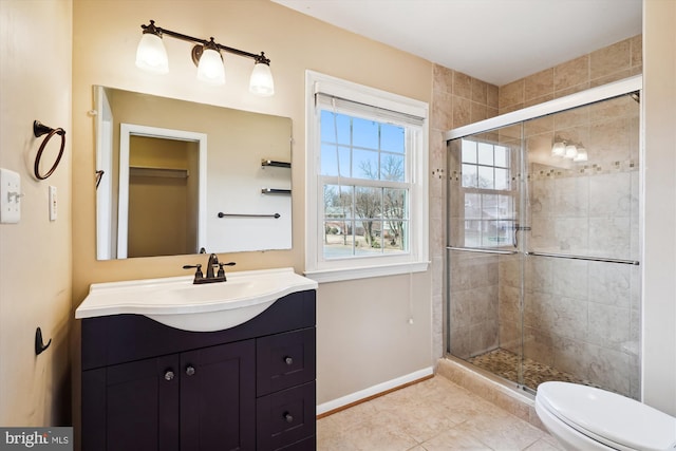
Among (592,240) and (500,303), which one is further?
(500,303)

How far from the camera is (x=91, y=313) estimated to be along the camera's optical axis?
1.07 meters

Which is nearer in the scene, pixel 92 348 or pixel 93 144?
pixel 92 348

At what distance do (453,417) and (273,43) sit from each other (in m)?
2.54

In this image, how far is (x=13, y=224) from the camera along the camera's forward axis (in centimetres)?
78

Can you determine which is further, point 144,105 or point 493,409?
point 493,409

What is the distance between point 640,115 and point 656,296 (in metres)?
0.95

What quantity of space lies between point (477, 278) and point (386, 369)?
1145 millimetres

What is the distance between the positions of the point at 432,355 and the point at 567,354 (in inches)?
40.7

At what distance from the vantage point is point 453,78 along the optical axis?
264cm

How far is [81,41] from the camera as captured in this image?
137cm

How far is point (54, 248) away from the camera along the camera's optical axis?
44.5 inches

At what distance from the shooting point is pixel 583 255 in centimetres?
226

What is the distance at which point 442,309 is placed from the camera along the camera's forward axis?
2.57 meters

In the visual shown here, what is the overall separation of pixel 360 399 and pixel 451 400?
636mm

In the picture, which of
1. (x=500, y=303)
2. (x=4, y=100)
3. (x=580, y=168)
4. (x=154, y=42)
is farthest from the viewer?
(x=500, y=303)

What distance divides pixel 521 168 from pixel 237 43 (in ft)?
7.06

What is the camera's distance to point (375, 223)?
2281 millimetres

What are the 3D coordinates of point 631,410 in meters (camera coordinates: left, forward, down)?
(-1.21, 1.29, 0.76)

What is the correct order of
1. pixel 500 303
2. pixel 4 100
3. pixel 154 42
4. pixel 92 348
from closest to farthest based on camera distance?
pixel 4 100
pixel 92 348
pixel 154 42
pixel 500 303

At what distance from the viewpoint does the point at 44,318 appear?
1045 mm

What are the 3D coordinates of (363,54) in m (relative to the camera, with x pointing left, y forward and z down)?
(-0.18, 2.15, -1.18)

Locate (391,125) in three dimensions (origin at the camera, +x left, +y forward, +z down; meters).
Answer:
(-0.40, 2.33, -0.75)
